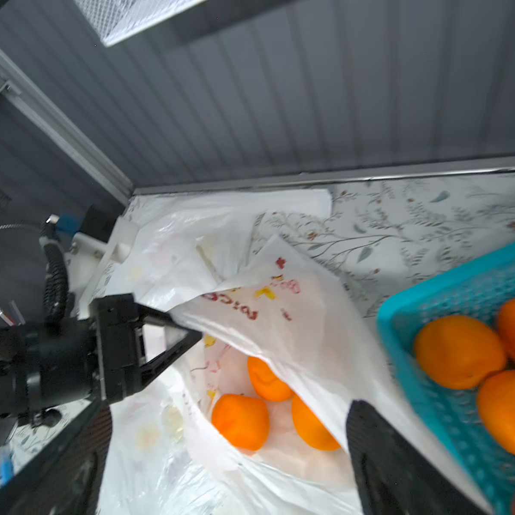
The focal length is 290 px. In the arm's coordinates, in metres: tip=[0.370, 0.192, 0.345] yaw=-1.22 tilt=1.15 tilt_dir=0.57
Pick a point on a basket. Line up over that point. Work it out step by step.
Basket: pixel (457, 289)
Where the gripper would land: (355, 463)
Gap right in the picture ~ 0.138 m
Gap up in the picture ~ 0.129 m
Picture right, in the arm's axes = (cos(yaw), sin(yaw)) = (cos(-1.22), sin(-1.22)) = (0.344, -0.939)
Picture up, in the arm's axes = (-sin(yaw), cos(yaw)) = (0.939, 0.344)
Move = gap right * picture right + gap up * picture up = 0.138 * (0.344, -0.939) + 0.129 * (0.939, 0.344) = (0.169, -0.085) m
Goal = tip + move = (0.370, 0.192) + (0.169, -0.085) = (0.539, 0.107) m
Length of the move = sqrt(0.169**2 + (-0.085)**2) = 0.189 m
Lined up before the move (within 0.02 m)? 0.189 >= 0.02, so no
